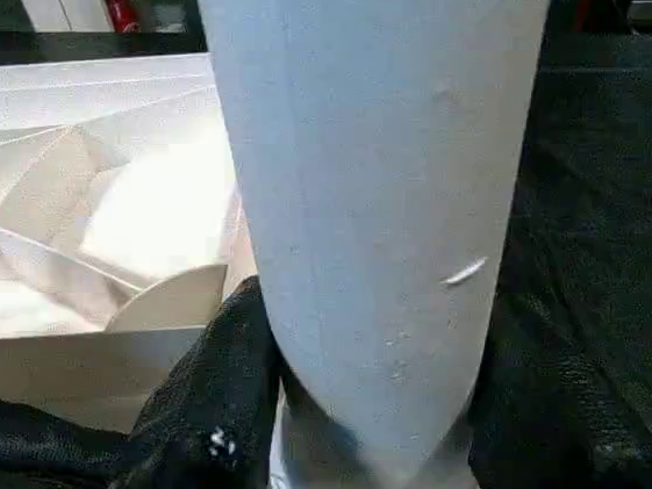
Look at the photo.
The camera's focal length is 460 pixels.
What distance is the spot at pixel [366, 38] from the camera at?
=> 4.6 centimetres
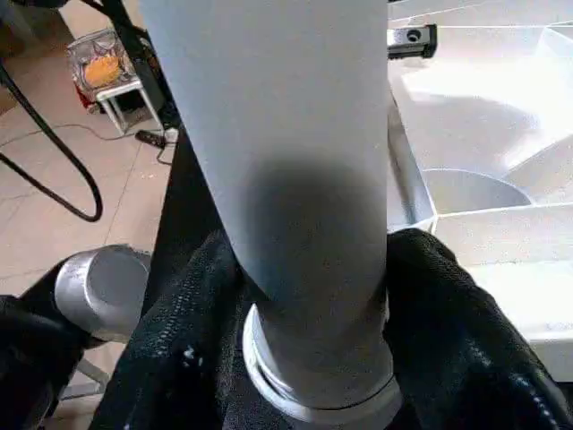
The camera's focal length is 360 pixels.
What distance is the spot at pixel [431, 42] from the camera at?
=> 22.2 centimetres
